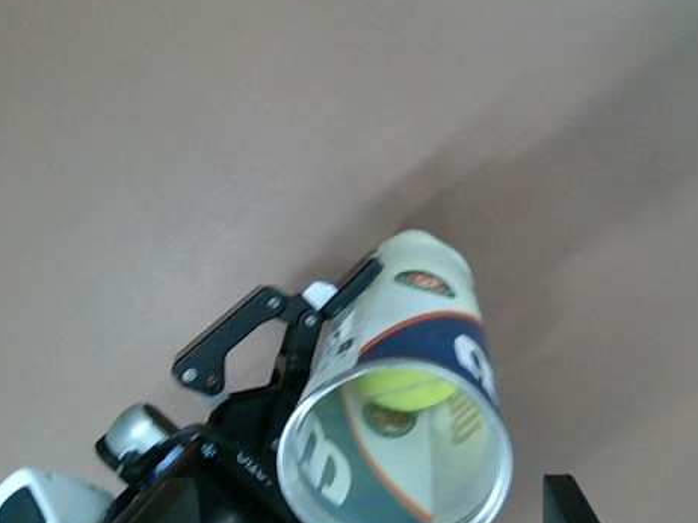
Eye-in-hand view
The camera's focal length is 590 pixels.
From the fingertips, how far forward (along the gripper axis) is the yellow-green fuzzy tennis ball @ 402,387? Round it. 8 centimetres
